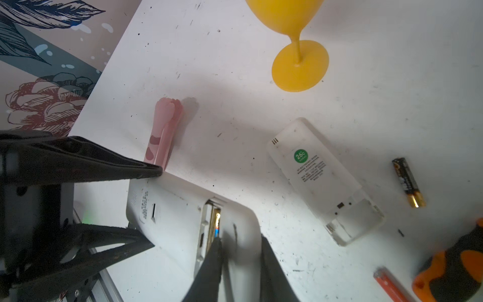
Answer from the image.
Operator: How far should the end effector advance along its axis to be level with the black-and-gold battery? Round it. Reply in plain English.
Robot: For the fingertips to be even with the black-and-gold battery, the arm must advance 0.06 m.
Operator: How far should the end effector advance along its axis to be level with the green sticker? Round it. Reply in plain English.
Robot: For the fingertips to be even with the green sticker, the arm must advance 0.10 m.
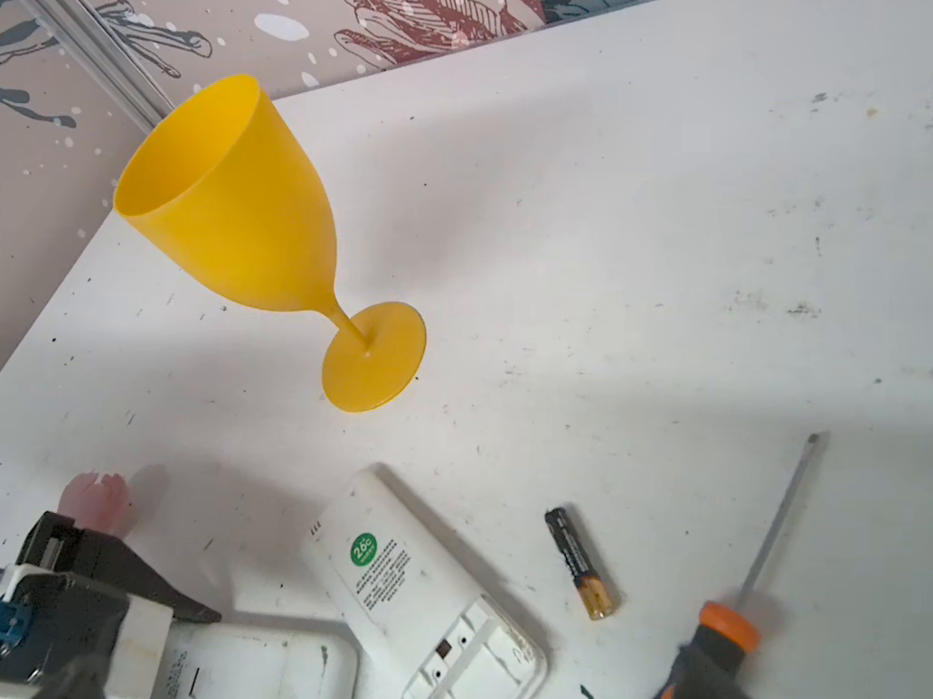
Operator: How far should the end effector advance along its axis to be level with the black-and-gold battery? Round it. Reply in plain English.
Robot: For the fingertips to be even with the black-and-gold battery, the arm must advance 0.12 m.
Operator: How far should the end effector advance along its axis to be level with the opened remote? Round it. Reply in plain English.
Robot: For the fingertips to be even with the opened remote, the arm must advance 0.11 m.
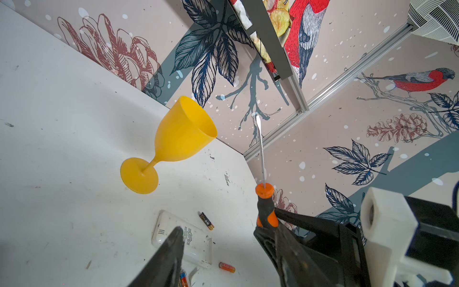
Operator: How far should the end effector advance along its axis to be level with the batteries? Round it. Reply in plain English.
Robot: For the fingertips to be even with the batteries, the arm must advance 0.19 m.
